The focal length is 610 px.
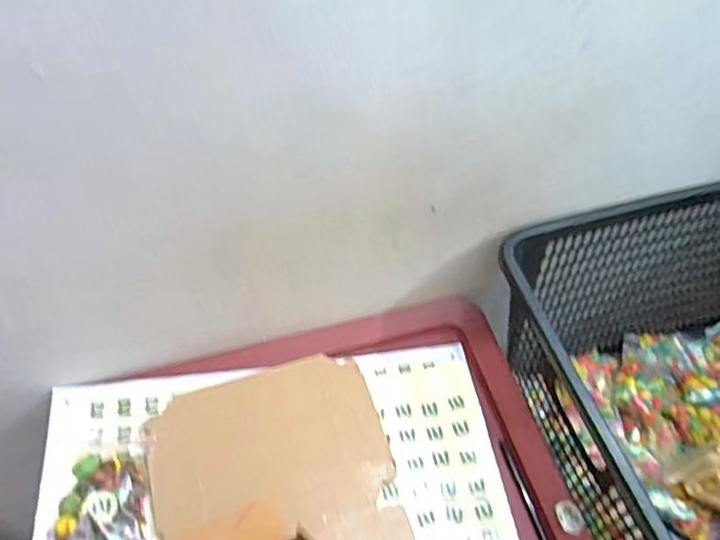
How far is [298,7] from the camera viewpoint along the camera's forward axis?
41.8 cm

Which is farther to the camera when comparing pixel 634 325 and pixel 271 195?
pixel 634 325

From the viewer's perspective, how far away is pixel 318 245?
64.5 centimetres

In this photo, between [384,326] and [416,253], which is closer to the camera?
[416,253]

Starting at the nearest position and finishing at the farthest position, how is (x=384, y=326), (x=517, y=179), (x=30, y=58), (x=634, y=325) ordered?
(x=30, y=58) < (x=517, y=179) < (x=384, y=326) < (x=634, y=325)

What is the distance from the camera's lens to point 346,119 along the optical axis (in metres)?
0.512

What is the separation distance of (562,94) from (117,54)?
0.378m

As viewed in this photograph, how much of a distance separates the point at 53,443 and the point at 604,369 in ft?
2.371

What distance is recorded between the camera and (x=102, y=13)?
1.252 feet

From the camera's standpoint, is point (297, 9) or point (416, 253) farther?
point (416, 253)

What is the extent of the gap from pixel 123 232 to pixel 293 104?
0.645 feet

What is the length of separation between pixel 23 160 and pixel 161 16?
160 millimetres

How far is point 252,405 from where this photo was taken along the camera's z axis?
2.363 ft

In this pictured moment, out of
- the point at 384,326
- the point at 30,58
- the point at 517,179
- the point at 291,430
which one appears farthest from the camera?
the point at 384,326

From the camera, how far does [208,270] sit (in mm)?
623

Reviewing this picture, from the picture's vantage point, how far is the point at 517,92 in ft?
1.782

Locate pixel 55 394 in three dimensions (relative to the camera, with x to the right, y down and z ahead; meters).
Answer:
(-0.353, 0.145, 0.707)

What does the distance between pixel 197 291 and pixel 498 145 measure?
33.9 centimetres

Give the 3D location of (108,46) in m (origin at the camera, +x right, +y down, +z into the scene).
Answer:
(-0.164, -0.145, 0.398)

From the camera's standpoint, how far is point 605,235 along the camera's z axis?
3.101ft

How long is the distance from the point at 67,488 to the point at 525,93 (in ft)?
1.978

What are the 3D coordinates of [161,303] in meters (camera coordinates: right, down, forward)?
(-0.207, 0.034, 0.636)

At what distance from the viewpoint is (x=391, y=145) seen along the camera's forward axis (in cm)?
55.4
